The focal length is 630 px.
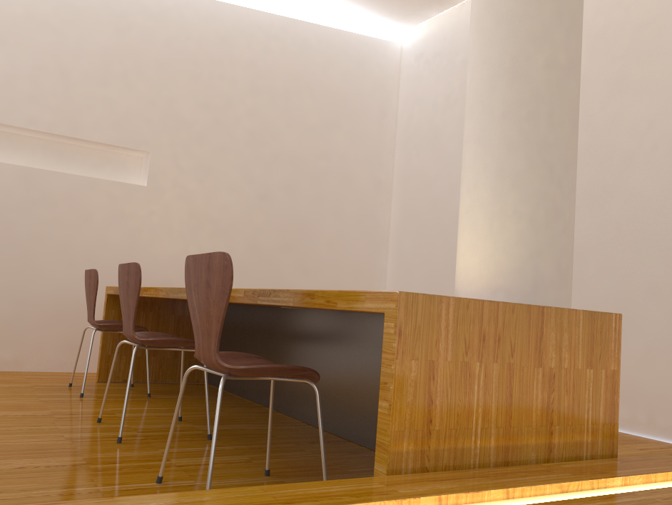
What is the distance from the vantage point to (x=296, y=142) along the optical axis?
17.6 ft

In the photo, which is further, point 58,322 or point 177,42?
point 177,42

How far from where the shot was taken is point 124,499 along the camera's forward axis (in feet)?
3.32

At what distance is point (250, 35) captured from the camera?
5.20 metres

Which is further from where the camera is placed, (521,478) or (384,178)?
(384,178)

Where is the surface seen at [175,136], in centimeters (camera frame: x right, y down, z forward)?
(-123, -89, 485)

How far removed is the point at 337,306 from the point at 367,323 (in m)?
1.20

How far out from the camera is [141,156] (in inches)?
194

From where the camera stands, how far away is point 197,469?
2.10m

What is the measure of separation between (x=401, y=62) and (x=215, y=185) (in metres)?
2.25

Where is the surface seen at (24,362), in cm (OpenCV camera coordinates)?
(-210, 74, 425)

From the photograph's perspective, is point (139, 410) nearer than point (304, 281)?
Yes

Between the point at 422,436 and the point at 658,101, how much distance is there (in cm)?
311

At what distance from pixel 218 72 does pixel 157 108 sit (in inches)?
23.8

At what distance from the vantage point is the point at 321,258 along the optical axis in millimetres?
5455

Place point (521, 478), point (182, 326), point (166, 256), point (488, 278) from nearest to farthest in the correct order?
1. point (521, 478)
2. point (488, 278)
3. point (182, 326)
4. point (166, 256)

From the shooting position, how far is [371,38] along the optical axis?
5.82 m

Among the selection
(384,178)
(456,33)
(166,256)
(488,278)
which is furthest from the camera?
(384,178)

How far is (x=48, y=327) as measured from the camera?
4332mm

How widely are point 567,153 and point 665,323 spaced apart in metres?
1.70

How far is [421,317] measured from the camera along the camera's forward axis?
4.54 feet

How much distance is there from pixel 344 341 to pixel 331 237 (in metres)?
2.68

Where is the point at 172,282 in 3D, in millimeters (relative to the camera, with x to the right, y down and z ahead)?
(-1235, 227, 4787)
